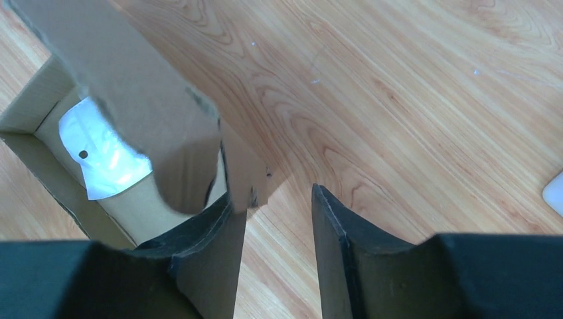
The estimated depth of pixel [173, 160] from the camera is 9.1 centimetres.
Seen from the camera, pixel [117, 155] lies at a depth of 25.2 centimetres.
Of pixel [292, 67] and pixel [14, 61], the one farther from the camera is pixel [14, 61].
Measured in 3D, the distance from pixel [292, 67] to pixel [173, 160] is 17.6 centimetres.
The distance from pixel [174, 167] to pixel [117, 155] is 19.4 centimetres.
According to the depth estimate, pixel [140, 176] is 25.2 centimetres from the camera.
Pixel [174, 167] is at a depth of 9.3 centimetres.
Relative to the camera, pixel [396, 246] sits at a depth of 7.0 centimetres.
